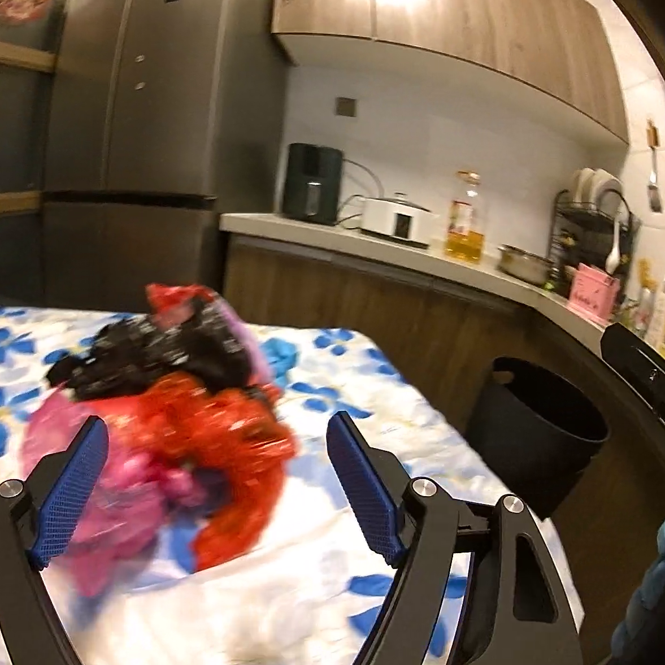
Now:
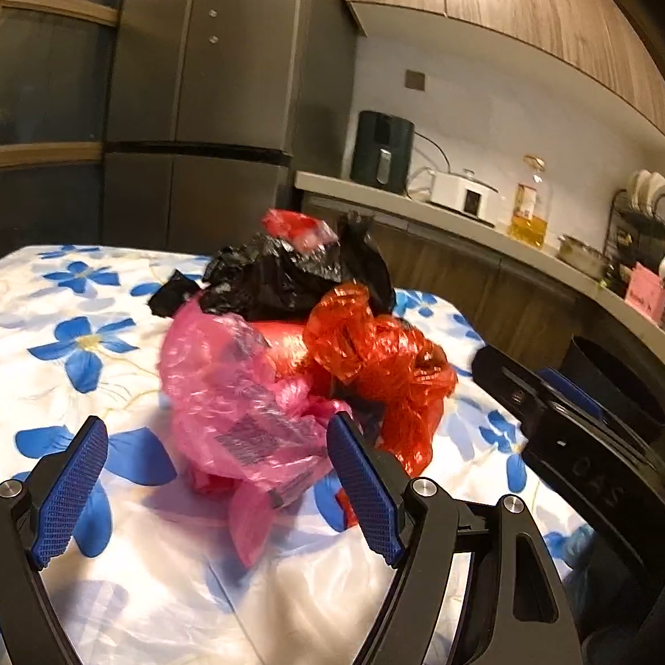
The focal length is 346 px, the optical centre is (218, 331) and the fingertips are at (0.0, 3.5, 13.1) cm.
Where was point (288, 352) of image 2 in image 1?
[131, 429]
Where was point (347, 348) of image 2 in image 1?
[176, 427]
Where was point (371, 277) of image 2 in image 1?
[221, 353]
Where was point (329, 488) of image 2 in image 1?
[182, 537]
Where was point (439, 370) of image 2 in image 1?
[274, 441]
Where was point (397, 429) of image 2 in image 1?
[236, 492]
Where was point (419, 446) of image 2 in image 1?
[256, 508]
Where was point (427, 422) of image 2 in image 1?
[270, 485]
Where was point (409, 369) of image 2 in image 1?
[235, 443]
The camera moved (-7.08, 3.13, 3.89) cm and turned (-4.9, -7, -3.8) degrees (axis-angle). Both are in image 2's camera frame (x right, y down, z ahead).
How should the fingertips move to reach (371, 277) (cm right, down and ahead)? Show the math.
Same point in image 1: (221, 353)
Lens distortion: too large to triangulate
Estimated depth ≈ 20.2 cm
Right of the camera ≈ 9.7 cm
Down from the camera ≈ -3.4 cm
From the fingertips = (right, down, depth) - fingertips = (9.7, -3.4, 20.2) - (0.0, 3.5, 13.1) = (9.7, -6.9, 7.1) cm
Between the fingers? no
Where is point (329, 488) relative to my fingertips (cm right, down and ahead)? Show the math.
Same point in image 1: (182, 537)
Lens distortion: too large to triangulate
Estimated depth ≈ 17.8 cm
Right of the camera ≈ 6.4 cm
Down from the camera ≈ 9.1 cm
From the fingertips = (right, down, depth) - fingertips = (6.4, 9.1, 17.8) - (0.0, 3.5, 13.1) = (6.4, 5.6, 4.7) cm
Between the fingers? no
